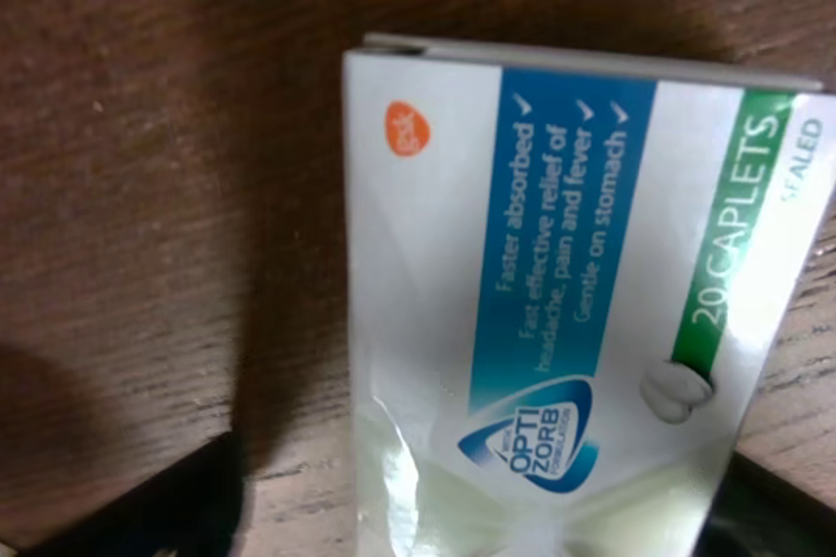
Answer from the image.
1. Estimate the straight-line distance from the gripper tips to the box seen at (572, 265).
0.056 m
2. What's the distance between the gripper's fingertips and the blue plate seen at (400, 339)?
blue plate not found
